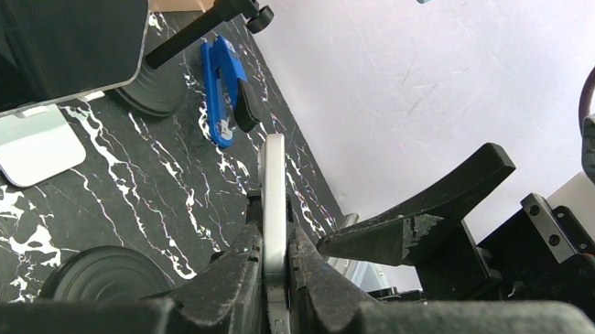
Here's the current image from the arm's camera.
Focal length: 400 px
<question>Moving the phone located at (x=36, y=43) which way, left or right, would make it less off-centre in the picture?</question>
<answer>right</answer>
<question>Do you disagree or agree: the gripper isn't to the right of the phone in the wrist camera image.</question>
<answer>disagree</answer>
